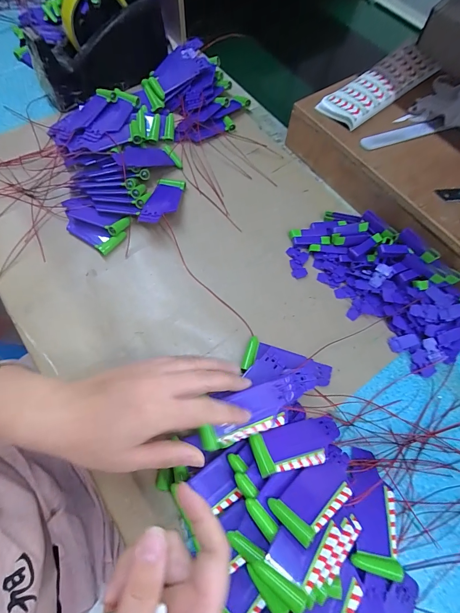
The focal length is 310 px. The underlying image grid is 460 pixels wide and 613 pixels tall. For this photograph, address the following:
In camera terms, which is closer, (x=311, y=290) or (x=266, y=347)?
(x=266, y=347)

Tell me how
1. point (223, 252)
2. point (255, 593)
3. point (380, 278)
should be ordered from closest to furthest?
point (255, 593) → point (380, 278) → point (223, 252)

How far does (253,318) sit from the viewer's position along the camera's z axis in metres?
0.340

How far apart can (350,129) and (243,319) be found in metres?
0.264

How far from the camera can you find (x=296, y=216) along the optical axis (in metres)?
0.387

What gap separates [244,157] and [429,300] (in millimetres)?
293

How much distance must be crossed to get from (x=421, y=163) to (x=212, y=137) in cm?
27.1

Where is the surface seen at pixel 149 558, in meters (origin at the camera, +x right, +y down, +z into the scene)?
(-0.044, 0.138, 0.169)

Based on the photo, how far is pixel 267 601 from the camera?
225mm

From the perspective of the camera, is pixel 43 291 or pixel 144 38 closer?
pixel 43 291

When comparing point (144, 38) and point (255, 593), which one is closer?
point (255, 593)

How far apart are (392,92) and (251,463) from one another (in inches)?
18.18

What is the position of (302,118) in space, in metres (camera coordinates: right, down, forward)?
(0.091, -0.237, 0.389)

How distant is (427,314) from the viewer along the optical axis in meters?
0.323

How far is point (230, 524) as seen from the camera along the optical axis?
9.71 inches

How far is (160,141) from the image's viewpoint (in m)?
0.431

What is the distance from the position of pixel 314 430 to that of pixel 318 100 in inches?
15.46

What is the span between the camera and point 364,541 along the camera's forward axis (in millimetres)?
243

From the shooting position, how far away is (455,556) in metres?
0.260

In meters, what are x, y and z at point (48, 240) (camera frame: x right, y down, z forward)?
(-0.216, -0.079, 0.369)

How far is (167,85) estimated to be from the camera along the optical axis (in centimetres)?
44.9

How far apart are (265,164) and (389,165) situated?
15.4 cm

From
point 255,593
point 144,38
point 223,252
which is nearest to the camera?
point 255,593
